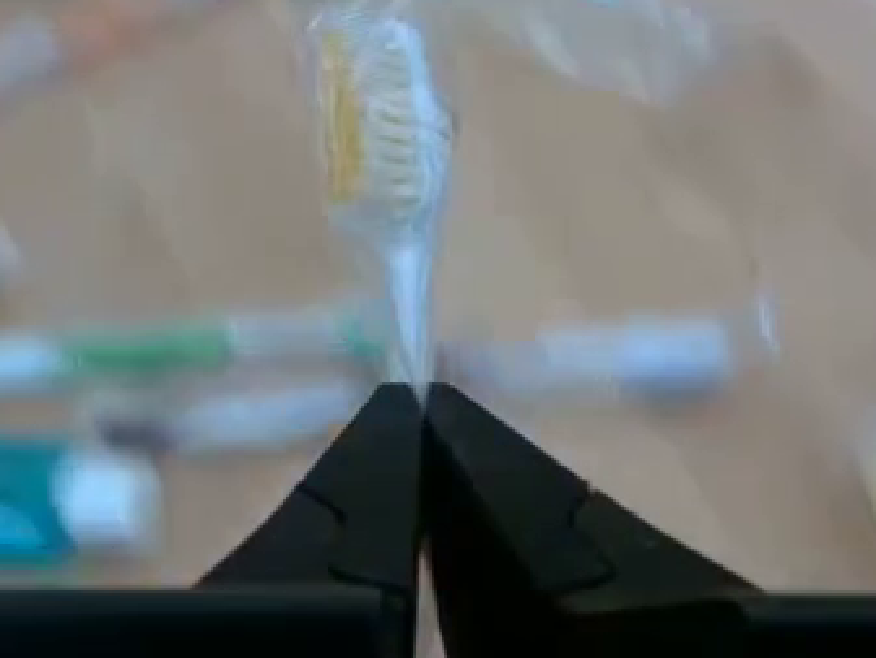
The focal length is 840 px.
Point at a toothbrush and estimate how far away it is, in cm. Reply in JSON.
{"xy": [19, 362], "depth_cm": 28.7}
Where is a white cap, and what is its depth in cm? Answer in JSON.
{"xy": [105, 485], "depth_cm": 23.5}
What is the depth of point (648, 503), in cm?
22.9
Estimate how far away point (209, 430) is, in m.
0.259
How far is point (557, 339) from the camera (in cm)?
27.0
